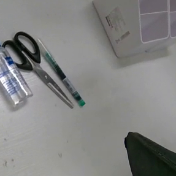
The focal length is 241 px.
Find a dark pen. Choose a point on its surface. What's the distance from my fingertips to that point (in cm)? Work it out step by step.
Where the fingertips would meet: pixel (54, 136), depth ≈ 14.9 cm
Dark pen: pixel (62, 73), depth ≈ 42.1 cm
Ahead = object depth - fingertip depth = 42.1 - 14.9 = 27.2 cm
Right of the fingertips ≈ 0.3 cm
Down from the fingertips ≈ -8.2 cm
Total distance = √(ahead² + right² + down²) = √(27.2² + 0.3² + (-8.2)²) = 28.4 cm
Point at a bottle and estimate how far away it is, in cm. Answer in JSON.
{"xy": [3, 70], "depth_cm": 35.4}
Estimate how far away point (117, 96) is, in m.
0.481
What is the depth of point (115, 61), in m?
0.504
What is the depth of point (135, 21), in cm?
44.2
